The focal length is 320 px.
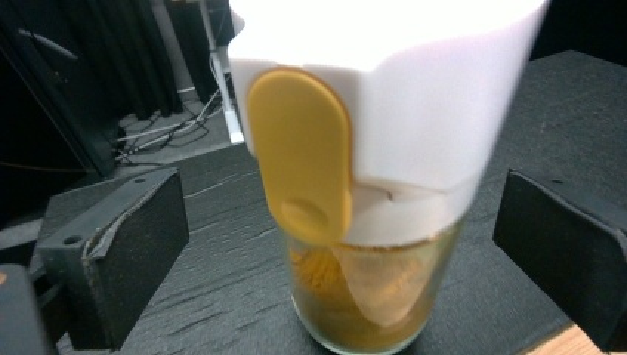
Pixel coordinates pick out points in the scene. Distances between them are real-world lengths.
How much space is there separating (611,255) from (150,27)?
8.049 ft

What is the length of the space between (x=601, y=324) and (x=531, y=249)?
2.1 cm

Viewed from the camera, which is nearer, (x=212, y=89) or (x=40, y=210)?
(x=40, y=210)

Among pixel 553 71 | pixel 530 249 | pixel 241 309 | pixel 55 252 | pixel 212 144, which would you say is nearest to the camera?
pixel 55 252

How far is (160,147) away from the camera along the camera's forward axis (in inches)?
79.60

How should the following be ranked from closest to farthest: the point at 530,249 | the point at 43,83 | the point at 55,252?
1. the point at 55,252
2. the point at 530,249
3. the point at 43,83

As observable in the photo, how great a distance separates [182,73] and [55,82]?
3.008ft

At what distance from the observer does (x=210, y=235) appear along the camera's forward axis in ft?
0.79

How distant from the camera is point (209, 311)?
19.5cm

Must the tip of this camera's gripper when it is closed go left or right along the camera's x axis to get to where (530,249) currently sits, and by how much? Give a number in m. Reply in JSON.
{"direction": "right", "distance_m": 0.048}

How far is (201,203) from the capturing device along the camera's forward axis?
267 millimetres

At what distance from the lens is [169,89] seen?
7.343ft

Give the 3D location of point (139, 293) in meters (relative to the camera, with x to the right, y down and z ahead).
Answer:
(-0.041, 0.027, 0.074)

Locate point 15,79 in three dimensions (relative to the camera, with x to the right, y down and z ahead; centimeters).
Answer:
(-123.1, -40.8, 131.7)

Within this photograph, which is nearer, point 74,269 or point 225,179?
point 74,269

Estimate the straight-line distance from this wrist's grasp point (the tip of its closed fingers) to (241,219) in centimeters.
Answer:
15.6

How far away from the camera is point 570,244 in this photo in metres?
0.07

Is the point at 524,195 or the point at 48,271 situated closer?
the point at 48,271

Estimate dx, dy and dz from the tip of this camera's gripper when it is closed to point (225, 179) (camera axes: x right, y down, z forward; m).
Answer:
(-0.088, 0.000, 0.174)

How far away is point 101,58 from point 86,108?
0.46 metres

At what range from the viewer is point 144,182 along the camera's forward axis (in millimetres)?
84

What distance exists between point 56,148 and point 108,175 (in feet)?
1.02

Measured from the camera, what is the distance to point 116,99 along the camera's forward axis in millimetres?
2170

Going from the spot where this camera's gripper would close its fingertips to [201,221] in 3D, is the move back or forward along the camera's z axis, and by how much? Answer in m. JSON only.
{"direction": "forward", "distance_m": 0.140}

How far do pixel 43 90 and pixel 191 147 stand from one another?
0.76 m

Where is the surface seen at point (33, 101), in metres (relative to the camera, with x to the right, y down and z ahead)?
(-1.222, -0.333, 1.387)

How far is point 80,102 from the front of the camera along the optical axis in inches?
66.55
